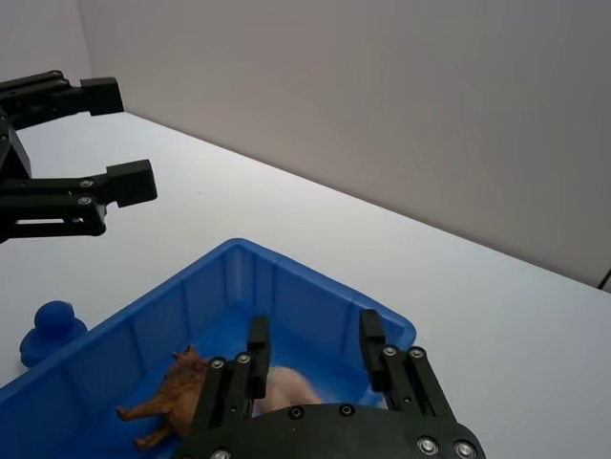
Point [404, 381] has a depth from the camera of 13.4 cm.
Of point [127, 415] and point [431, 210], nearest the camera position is point [127, 415].
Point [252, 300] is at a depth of 35.6 cm.
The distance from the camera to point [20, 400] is 21.5 cm.
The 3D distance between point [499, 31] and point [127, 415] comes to 47.0 cm.
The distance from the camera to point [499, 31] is 38.1 cm.
